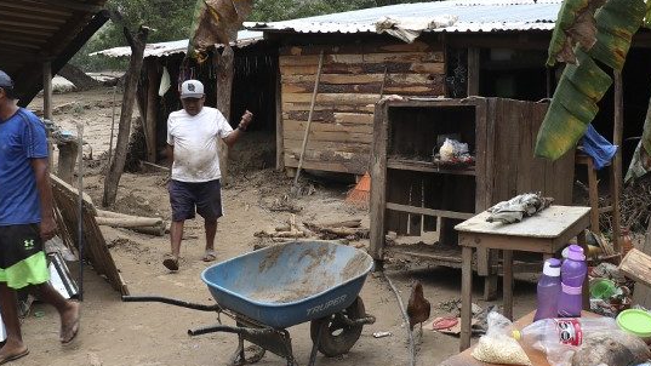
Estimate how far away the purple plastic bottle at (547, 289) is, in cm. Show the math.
Opposite edges: (551, 257), (545, 319)
Actual span ≈ 35.1 cm
Apparent span = √((551 − 545)² + (319 − 257)²) = 62 px
Focal length ≈ 770 px
Depth = focal length × actual span ÷ apparent span = 770 × 35.1 ÷ 62 = 435.9 cm
